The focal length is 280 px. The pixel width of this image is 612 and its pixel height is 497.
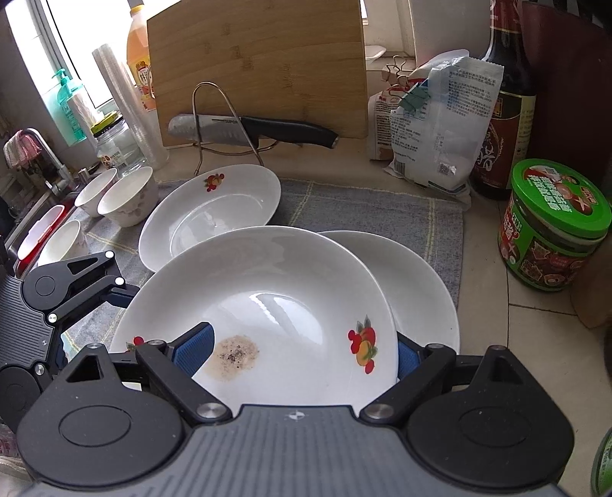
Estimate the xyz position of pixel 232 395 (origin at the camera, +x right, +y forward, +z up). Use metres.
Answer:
(-0.035, 0.141, -0.075)

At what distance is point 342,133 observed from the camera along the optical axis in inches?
11.99

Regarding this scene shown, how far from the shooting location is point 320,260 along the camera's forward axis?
15.5 cm

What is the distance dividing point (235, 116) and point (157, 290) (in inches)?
10.63

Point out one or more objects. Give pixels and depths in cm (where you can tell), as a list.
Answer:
- dark bottle (505, 115): 18.3 cm
- knife (253, 128): 33.2 cm
- clipped bag (444, 115): 22.4 cm
- cloth mat (344, 207): 30.3 cm
- brown speckled stain (233, 358): 15.3 cm
- green-lidded jar (551, 226)

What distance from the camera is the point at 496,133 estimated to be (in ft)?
0.665

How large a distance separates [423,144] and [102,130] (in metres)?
0.610

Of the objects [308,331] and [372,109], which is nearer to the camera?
[308,331]

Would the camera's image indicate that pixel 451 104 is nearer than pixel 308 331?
No

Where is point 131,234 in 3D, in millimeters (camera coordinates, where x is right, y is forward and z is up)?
(-251, 378, 38)

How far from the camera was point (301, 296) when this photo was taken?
162 millimetres

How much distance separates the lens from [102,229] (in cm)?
41.5

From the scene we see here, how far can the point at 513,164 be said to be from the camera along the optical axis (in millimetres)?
215

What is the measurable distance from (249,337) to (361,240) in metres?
0.121

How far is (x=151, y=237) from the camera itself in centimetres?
31.7

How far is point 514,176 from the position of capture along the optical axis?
17.2 centimetres

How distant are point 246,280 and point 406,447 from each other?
14.4 cm

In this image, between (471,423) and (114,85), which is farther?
(114,85)
